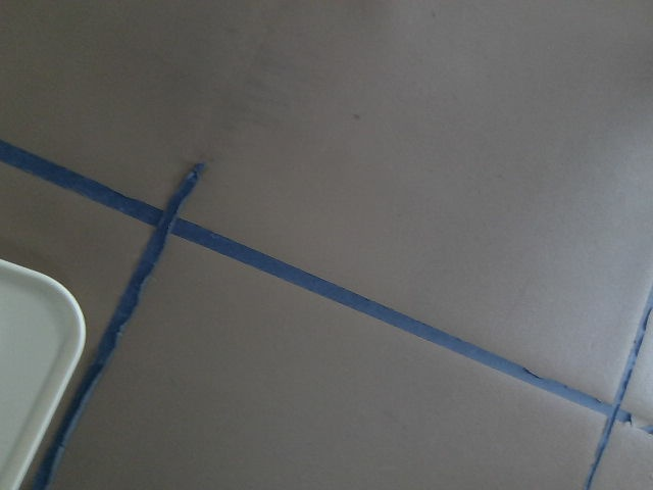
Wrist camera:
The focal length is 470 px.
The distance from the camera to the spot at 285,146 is 29.1 cm.
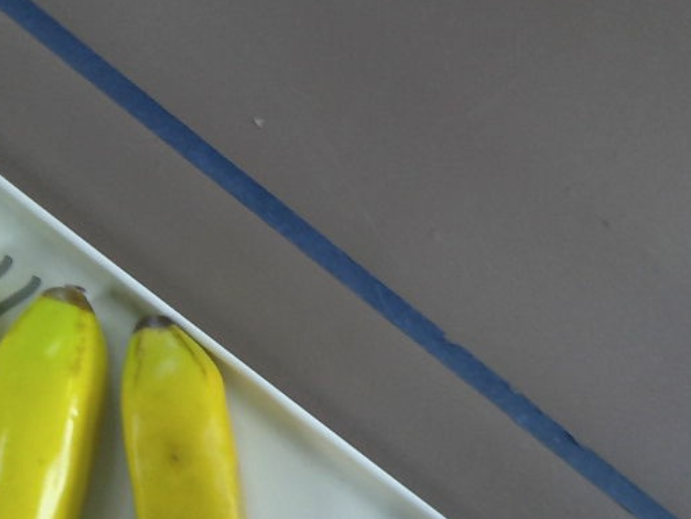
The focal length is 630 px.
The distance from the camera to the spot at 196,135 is 23.1 cm.
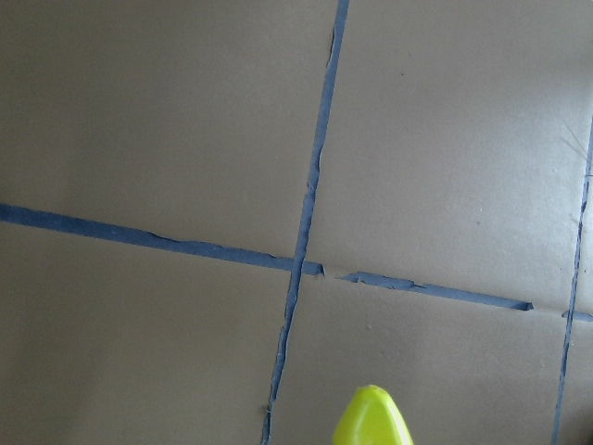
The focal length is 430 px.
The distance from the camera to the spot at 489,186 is 44.9 cm.
